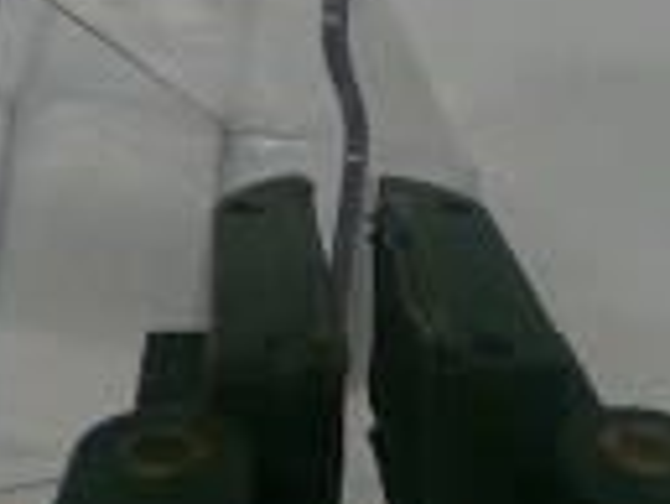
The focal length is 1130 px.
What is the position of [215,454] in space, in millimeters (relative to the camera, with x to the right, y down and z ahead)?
(-7, 12, 70)

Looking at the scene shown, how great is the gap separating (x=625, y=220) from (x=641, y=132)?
14 mm

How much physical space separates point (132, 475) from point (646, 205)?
0.126 metres

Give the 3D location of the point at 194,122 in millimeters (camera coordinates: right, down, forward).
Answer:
(-25, -23, 195)

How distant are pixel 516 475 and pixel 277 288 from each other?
2.2cm

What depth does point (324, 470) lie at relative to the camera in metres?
0.077

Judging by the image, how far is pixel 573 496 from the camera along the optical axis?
2.73 inches

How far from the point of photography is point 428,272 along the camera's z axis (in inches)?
3.50

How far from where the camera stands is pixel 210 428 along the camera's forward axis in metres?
0.072

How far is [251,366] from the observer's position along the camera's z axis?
0.077 metres

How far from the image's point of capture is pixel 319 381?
7.7 centimetres

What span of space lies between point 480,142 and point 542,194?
1.3cm

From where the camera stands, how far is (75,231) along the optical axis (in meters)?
0.199

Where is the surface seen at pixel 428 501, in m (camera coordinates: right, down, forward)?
(0.006, 0.017, 0.079)

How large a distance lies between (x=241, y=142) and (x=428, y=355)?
0.121 meters

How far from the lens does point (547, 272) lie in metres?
0.179

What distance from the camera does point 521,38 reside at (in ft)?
0.604
